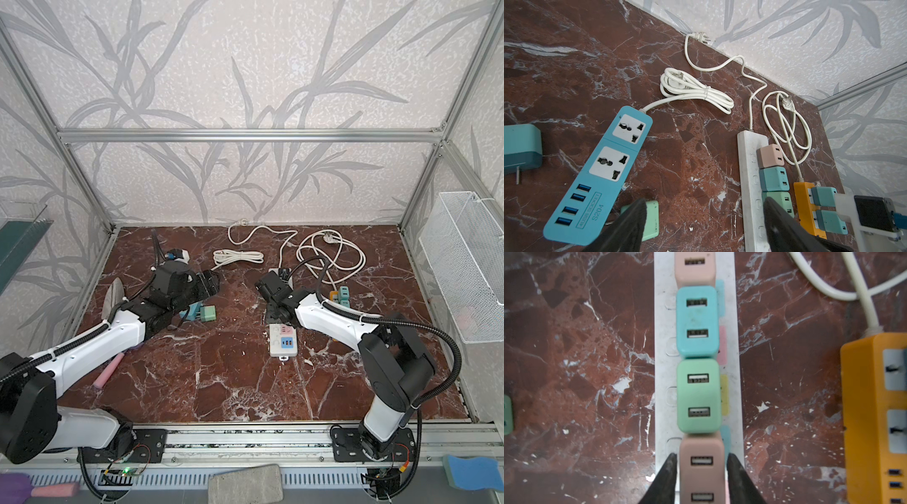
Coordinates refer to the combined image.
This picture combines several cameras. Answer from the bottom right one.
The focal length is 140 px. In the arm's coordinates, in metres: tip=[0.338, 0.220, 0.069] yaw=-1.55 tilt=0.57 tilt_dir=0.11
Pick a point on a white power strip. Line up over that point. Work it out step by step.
White power strip: pixel (663, 317)
Going straight down, the gripper lands at: (698, 460)
Offset right in the picture ≈ -0.035 m
Offset up in the picture ≈ 0.110 m
Picture right, in the arm's axes = (cos(yaw), sin(yaw)) = (cos(-1.55), sin(-1.55)) = (0.021, -1.000)
Picture up, in the arm's axes = (-sin(yaw), cos(yaw)) = (1.000, 0.021)
Move = offset right × picture right + offset up × picture up = -0.035 × (0.021, -1.000) + 0.110 × (1.000, 0.021) = (0.109, 0.037) m
Goal = tip + move = (0.338, 0.220) + (0.109, 0.037) = (0.447, 0.257) m
Distance to move = √(0.109² + 0.037²) = 0.115 m
Lined up to begin with (within 0.02 m)? 0.115 ≥ 0.02, so no
